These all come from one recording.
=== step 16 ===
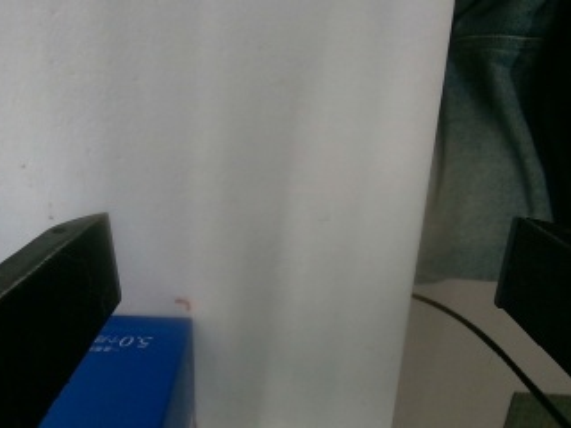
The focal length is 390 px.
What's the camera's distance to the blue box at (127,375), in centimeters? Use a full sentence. The camera depth at the blue box at (127,375) is 18.8 cm.
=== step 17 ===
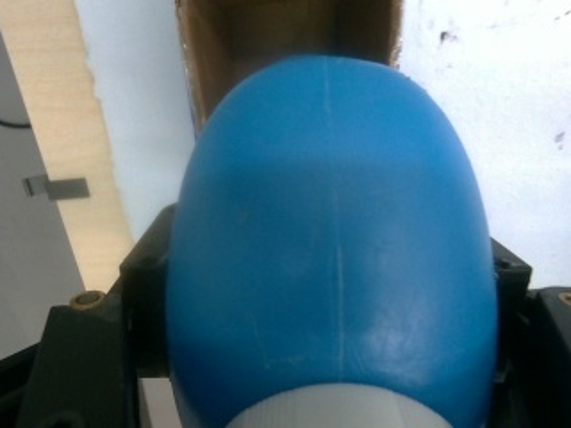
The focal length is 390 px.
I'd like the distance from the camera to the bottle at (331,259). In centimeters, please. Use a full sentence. In camera coordinates, the bottle at (331,259) has a depth of 6.3 cm.
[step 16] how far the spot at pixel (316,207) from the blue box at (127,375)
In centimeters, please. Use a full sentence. Measured in 3D, the distance from the spot at pixel (316,207) to the blue box at (127,375) is 13.6 cm.
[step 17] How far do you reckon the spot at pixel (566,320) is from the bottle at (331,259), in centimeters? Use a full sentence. distance from the spot at pixel (566,320) to the bottle at (331,259) is roughly 4.2 cm
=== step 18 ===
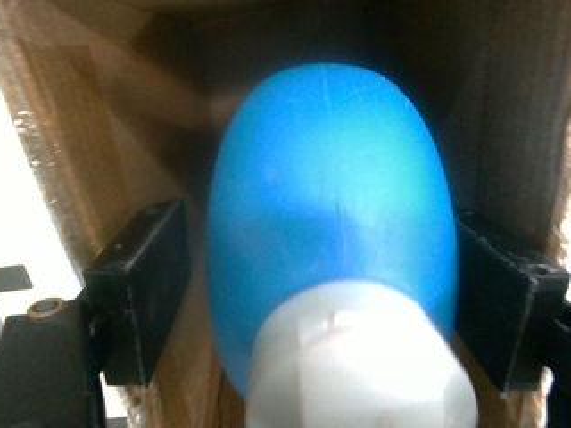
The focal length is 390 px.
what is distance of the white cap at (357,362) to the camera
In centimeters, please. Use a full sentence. From where the picture was taken, the white cap at (357,362) is about 4.5 cm away.
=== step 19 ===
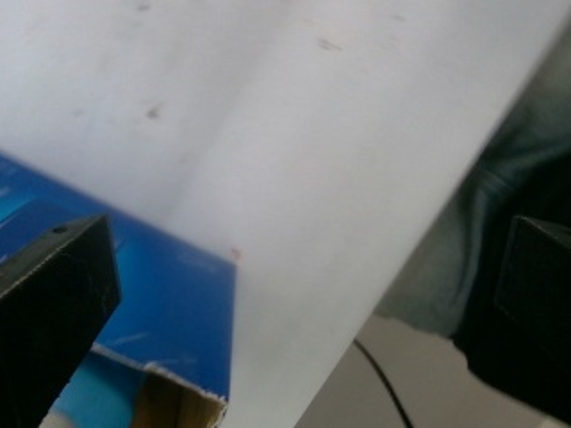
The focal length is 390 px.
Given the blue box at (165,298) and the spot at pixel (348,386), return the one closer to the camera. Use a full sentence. Of the blue box at (165,298) and the spot at pixel (348,386), nearest the camera position is the blue box at (165,298).
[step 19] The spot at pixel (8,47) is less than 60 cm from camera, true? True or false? true
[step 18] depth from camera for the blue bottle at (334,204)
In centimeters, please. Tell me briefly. The depth of the blue bottle at (334,204) is 6.4 cm.
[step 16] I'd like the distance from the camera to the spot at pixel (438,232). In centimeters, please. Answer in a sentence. The distance between the camera and the spot at pixel (438,232) comes out to 34.0 cm.
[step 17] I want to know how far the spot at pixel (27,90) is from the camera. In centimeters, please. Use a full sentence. Relative to the camera, the spot at pixel (27,90) sits at a depth of 35.1 cm.
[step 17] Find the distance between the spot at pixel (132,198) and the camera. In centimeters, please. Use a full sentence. The estimated depth of the spot at pixel (132,198) from the camera is 37.9 cm.
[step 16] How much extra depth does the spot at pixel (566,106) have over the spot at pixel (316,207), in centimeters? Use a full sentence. The spot at pixel (566,106) sits deeper in the scene than the spot at pixel (316,207), by 6.6 cm.
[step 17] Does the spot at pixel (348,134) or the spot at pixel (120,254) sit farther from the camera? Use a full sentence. Out of the spot at pixel (348,134) and the spot at pixel (120,254), the one further from the camera is the spot at pixel (120,254).
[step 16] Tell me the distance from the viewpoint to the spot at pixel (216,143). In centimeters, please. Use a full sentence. The camera depth at the spot at pixel (216,143) is 21.8 cm.
